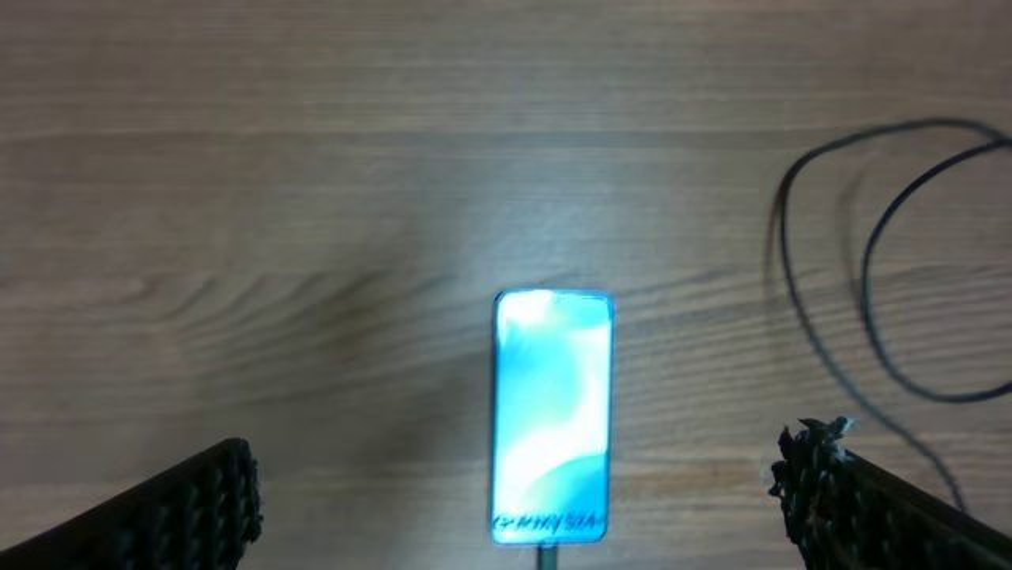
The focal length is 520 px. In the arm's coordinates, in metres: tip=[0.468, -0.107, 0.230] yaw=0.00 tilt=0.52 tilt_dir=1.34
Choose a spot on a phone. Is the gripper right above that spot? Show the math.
Phone: pixel (554, 323)
Where the gripper would land: (457, 355)
Error right in the picture ~ 0.061 m
Error up in the picture ~ 0.021 m
Picture right, in the arm's axes = (cos(yaw), sin(yaw)) = (cos(0.00), sin(0.00)) = (1.000, 0.000)
Picture up, in the arm's axes = (-sin(yaw), cos(yaw)) = (0.000, 1.000)
Move = error right * picture right + error up * picture up = 0.061 * (1.000, 0.000) + 0.021 * (0.000, 1.000) = (0.061, 0.021) m
Goal = tip + move = (0.468, -0.107) + (0.061, 0.021) = (0.529, -0.086) m
Distance to move = sqrt(0.061**2 + 0.021**2) = 0.065 m
Lined up (within 0.02 m)? 0.065 >= 0.02, so no
